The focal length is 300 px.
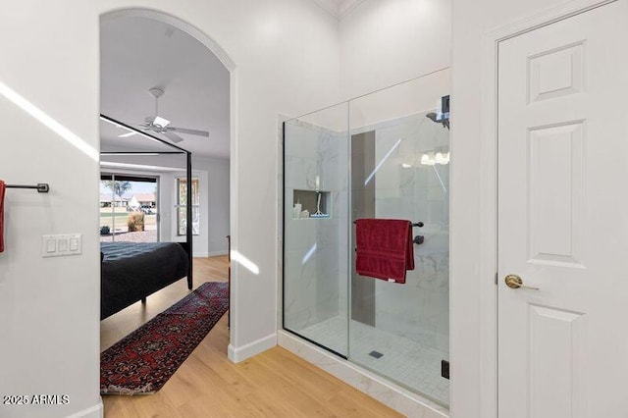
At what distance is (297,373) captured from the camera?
2332 millimetres

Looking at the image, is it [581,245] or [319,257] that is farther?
[319,257]

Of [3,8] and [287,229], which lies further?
[287,229]

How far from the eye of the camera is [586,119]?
1.21 metres

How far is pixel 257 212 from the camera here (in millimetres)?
2648

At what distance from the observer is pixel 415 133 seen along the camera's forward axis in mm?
2586

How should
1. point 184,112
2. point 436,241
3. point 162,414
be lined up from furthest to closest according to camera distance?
1. point 184,112
2. point 436,241
3. point 162,414

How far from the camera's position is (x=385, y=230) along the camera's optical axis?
2262 millimetres

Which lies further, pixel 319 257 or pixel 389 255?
pixel 319 257

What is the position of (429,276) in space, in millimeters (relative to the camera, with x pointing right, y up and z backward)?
(1000, -583, -2568)

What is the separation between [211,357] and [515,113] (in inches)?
109

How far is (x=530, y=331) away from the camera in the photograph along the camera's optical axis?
1349 mm

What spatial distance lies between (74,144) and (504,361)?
8.34 feet

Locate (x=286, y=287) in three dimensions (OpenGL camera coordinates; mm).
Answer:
(-271, -757, -2871)

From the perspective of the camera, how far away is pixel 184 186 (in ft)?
25.6

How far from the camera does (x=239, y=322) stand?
2.50 m

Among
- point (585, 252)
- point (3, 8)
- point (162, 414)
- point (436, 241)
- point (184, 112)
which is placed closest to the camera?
point (585, 252)

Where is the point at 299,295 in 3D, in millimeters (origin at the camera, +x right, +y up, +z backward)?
(-142, -866, -2953)

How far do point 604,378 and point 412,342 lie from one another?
156cm

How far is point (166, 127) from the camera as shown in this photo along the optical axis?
4.04m

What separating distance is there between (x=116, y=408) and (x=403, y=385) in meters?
1.87

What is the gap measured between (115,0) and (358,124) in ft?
6.85

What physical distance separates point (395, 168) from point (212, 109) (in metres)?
3.23
